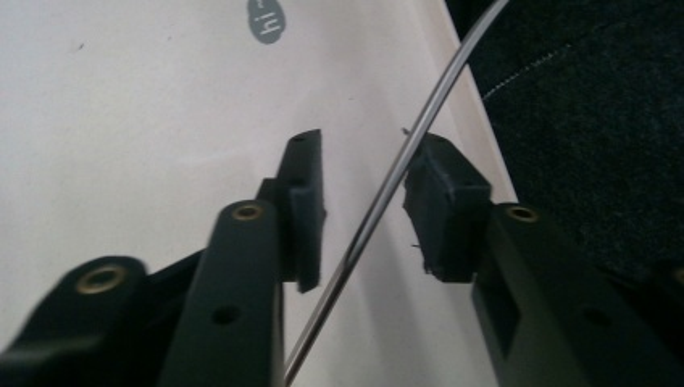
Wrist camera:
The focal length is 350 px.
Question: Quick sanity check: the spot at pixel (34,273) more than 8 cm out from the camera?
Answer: yes

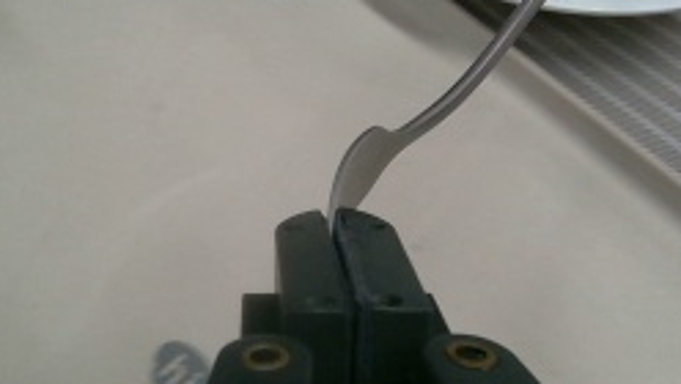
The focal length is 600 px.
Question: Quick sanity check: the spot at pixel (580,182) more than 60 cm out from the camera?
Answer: no

